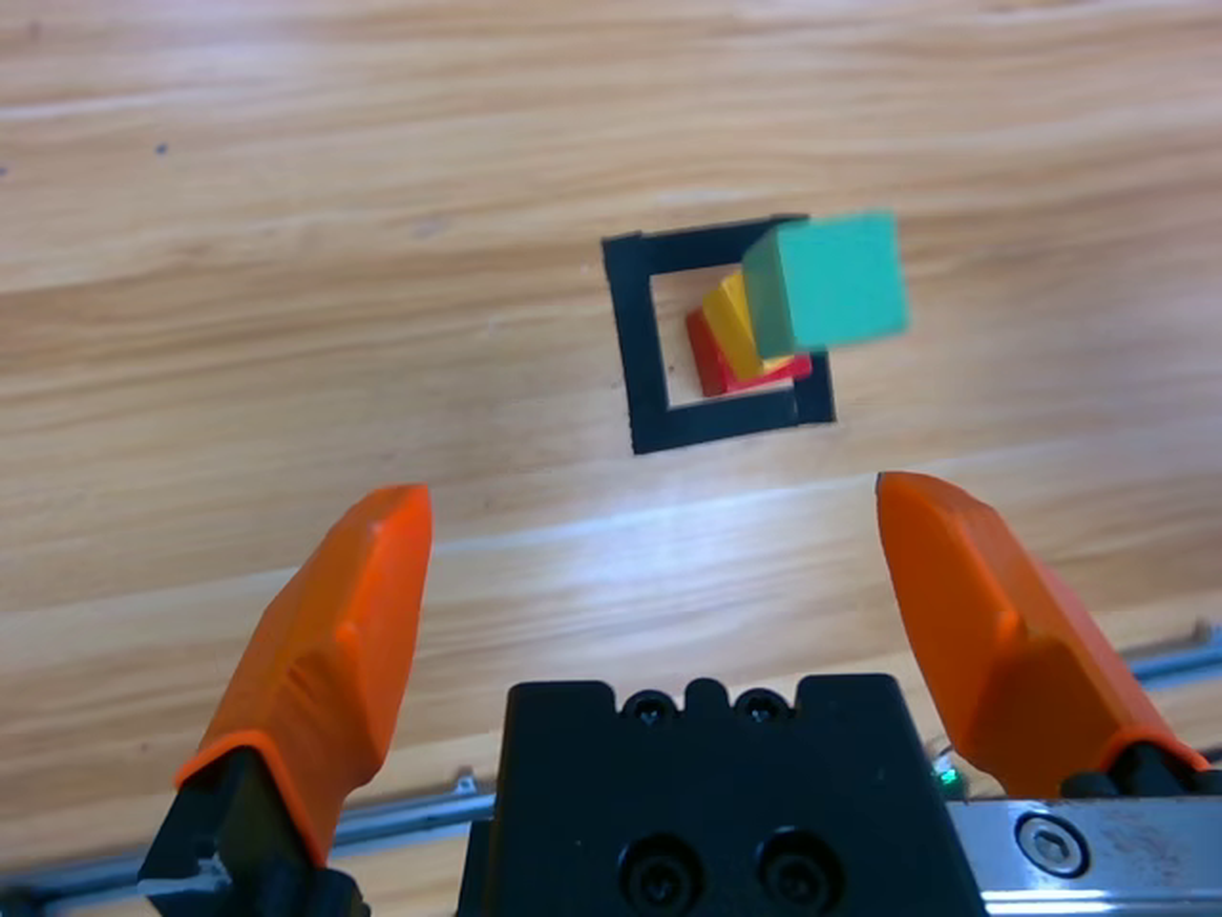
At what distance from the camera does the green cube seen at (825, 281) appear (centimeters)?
24.5 centimeters.
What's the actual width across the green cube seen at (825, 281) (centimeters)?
5.2 centimeters.
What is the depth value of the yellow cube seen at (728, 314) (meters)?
0.294 meters.
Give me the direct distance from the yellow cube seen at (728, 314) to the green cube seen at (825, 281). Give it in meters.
0.054 meters.
